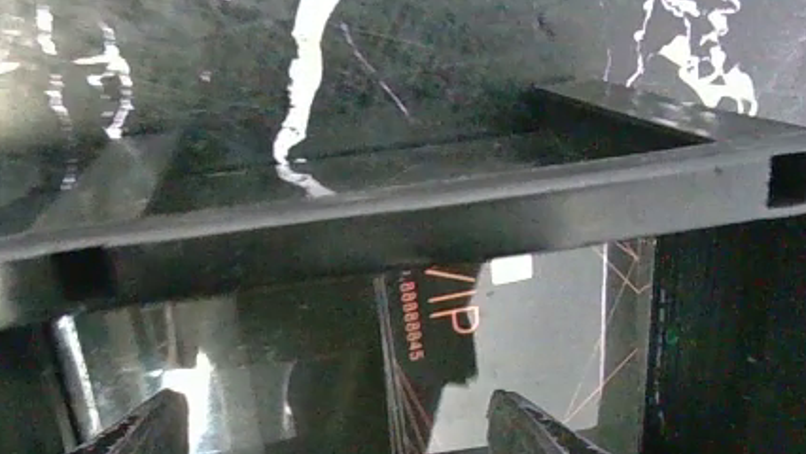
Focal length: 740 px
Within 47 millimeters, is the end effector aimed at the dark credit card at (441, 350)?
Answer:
Yes
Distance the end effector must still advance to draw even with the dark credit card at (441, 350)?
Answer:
1.7 centimeters
